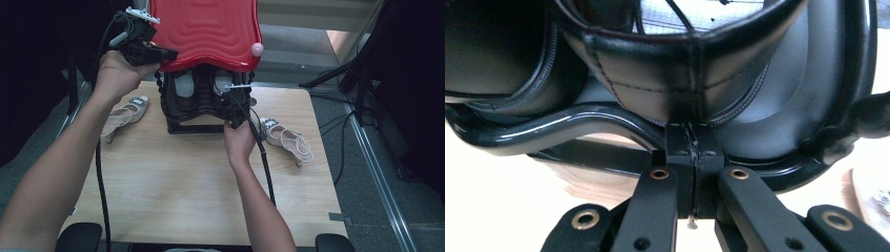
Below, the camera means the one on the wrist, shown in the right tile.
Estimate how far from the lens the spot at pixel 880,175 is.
205 mm
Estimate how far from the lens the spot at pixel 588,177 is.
241 mm
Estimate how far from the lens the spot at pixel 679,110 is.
88 mm
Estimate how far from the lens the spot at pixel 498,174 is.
256 mm
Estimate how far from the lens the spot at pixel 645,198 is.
62 mm
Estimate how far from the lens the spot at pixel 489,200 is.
244 mm
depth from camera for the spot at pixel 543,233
222 mm
